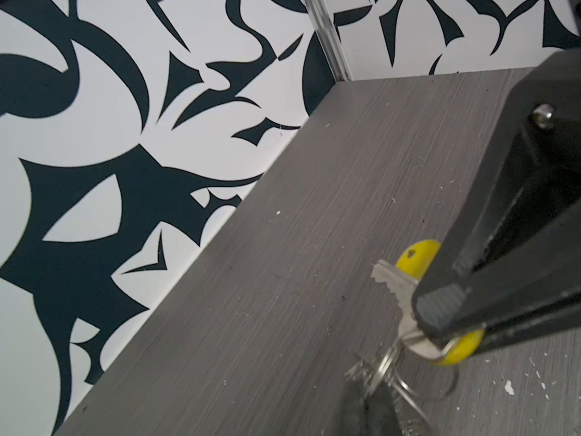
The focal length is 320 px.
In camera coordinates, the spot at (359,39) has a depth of 0.757 m.
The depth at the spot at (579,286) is 0.056 m.
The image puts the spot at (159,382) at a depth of 0.482 m.
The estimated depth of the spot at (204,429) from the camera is 0.402 m.
